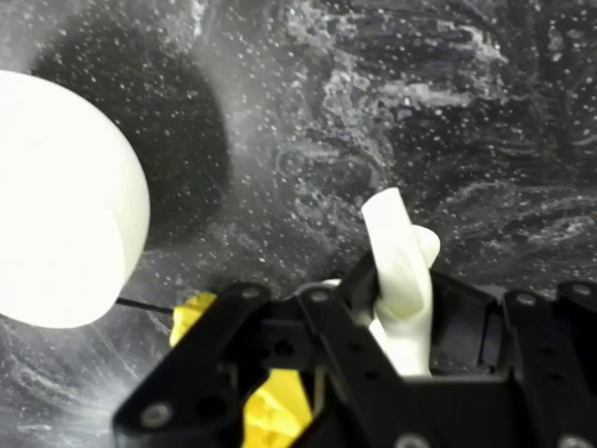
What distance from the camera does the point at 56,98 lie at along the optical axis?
0.180 m

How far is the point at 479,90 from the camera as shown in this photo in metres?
0.155

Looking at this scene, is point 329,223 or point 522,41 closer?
point 522,41

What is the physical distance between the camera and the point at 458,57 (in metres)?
0.152

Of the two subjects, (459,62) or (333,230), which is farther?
(333,230)

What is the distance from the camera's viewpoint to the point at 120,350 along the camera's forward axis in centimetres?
28.6

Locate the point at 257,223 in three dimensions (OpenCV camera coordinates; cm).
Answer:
(-1.9, 0.0, 20.8)

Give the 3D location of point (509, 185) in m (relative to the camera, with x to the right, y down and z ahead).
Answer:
(0.077, -0.014, 0.168)

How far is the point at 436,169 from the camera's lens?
0.173 m

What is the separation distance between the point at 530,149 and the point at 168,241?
0.165 meters

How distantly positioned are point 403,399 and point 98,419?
1.082 feet

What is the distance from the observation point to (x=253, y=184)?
0.198 metres

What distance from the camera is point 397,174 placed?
0.178m

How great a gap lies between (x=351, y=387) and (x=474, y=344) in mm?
32

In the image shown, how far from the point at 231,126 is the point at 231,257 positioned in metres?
0.067

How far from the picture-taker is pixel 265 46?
16.7 centimetres

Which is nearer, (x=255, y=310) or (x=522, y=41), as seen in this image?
(x=255, y=310)
